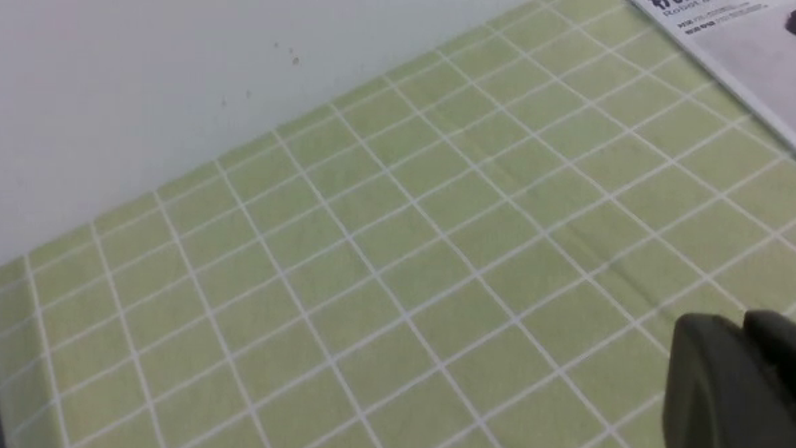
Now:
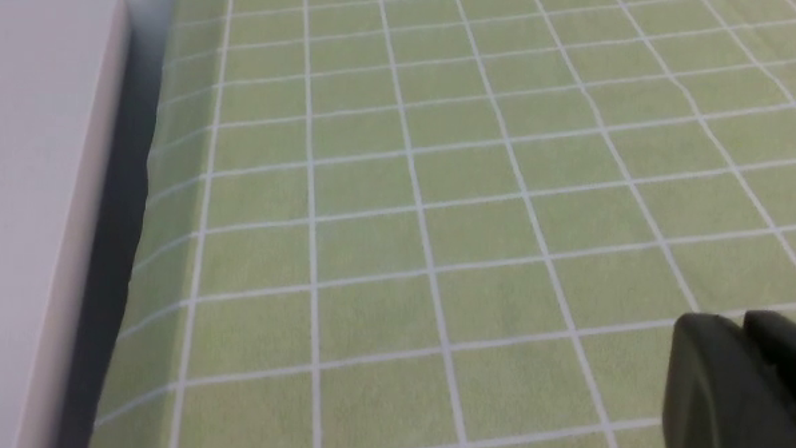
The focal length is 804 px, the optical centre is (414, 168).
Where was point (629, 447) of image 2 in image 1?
out of view
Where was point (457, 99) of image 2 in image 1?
[277, 330]
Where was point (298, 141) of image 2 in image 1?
[149, 436]
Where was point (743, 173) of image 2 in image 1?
[523, 320]
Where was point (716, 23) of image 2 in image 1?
[465, 163]
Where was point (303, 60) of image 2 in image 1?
[126, 338]
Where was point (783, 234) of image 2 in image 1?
[567, 373]
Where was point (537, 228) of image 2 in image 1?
[381, 447]
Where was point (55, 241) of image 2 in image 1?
out of view
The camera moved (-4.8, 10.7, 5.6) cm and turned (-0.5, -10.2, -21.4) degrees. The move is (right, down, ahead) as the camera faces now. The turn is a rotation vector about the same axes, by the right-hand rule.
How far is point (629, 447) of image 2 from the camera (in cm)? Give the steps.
Same point in image 1: out of view, so can't triangulate
Estimated depth ≈ 26.7 cm
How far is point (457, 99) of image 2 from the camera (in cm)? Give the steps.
Same point in image 1: (277, 330)
Lens distortion: small
With the camera's turn undone = (277, 330) rotated by (0.5, 10.2, 21.4) degrees = (371, 286)
Shift in y = 286 - 99 = 187 px
Pixels from centre = 286 - 168 = 118 px
Depth = (focal length * move down - pixels from centre * move ahead) / shift = (804 * 10.7 - 118 * 5.6) / 187 = (8602.8 - 660.8) / 187 = 7942 / 187 = 42.5 cm
